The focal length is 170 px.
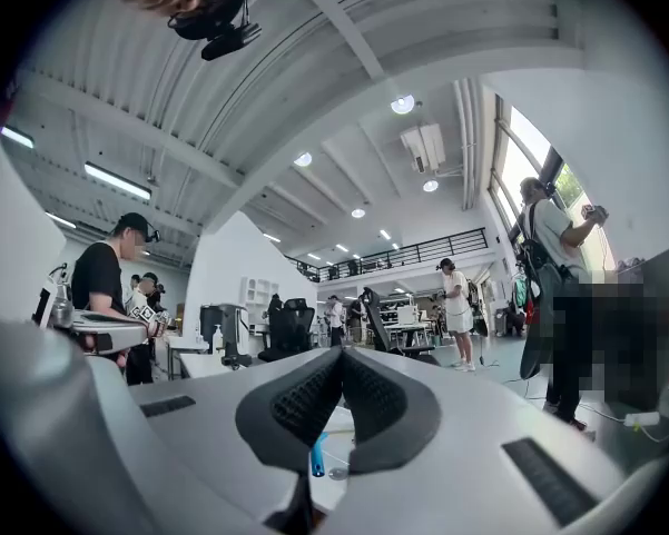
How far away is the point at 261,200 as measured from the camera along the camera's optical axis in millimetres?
7349

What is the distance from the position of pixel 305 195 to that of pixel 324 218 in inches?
78.11

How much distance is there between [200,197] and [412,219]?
735.1 cm

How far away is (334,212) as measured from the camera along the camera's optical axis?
8637 mm

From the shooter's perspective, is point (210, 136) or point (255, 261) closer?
point (210, 136)

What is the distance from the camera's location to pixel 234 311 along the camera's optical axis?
264.6 cm

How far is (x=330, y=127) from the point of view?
1253 mm

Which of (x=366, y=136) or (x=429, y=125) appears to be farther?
(x=366, y=136)

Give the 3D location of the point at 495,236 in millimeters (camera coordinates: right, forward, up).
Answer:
(5386, 4217, 1023)

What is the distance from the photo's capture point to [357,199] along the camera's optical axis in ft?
25.06

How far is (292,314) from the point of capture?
93.78 inches

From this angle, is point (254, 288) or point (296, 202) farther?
point (296, 202)

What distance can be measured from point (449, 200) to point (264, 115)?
24.237 ft

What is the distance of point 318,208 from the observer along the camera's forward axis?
8280 mm

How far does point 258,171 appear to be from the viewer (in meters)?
1.70

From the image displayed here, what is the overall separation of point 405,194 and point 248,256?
22.241 ft

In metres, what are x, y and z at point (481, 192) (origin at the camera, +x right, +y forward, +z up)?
(5.203, 4.466, 2.644)

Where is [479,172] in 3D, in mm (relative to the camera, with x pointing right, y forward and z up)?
(4590, 3862, 3013)

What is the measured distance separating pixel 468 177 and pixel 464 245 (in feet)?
8.36

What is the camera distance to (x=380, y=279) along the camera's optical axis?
280.30 inches

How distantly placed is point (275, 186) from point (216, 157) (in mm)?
5447

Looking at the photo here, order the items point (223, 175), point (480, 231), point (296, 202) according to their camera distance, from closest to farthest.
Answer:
point (223, 175)
point (480, 231)
point (296, 202)

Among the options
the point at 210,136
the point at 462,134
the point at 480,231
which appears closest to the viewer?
the point at 210,136
